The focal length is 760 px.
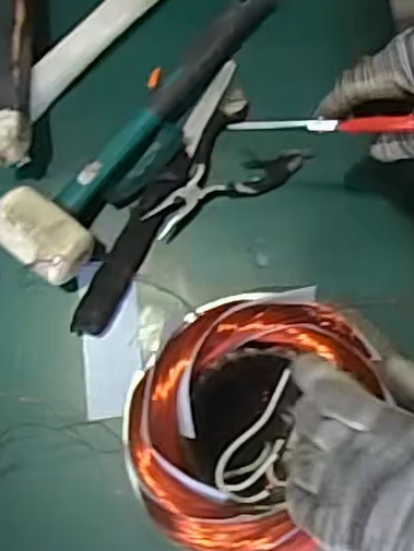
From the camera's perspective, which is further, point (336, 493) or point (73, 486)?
point (73, 486)

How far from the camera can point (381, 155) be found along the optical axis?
46.3 cm

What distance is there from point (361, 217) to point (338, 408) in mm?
273

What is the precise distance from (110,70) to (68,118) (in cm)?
5.2

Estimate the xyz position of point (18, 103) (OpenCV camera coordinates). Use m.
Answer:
(-0.142, -0.130, 0.583)

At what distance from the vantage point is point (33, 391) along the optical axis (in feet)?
1.90

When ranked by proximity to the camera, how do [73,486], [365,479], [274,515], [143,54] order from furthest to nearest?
1. [143,54]
2. [73,486]
3. [274,515]
4. [365,479]

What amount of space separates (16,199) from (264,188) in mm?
184

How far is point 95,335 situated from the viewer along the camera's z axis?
0.57 meters

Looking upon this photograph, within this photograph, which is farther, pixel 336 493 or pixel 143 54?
pixel 143 54

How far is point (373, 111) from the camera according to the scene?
0.47m

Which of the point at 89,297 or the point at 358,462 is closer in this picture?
the point at 358,462

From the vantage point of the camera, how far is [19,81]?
1.892 feet

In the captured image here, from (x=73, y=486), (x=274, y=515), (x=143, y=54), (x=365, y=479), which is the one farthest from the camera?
(x=143, y=54)

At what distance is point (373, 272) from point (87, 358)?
0.23 m

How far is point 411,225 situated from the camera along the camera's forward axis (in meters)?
0.59

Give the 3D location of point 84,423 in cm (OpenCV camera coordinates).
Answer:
(-8.9, 10.9, 56.7)

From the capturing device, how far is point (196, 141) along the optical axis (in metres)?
0.59

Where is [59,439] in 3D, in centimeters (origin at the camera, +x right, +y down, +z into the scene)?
(-10.7, 12.0, 56.6)

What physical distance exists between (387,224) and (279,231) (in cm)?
8.7

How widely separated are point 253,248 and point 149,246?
8.1 cm

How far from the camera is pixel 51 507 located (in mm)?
557

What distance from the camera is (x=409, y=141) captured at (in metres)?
0.44
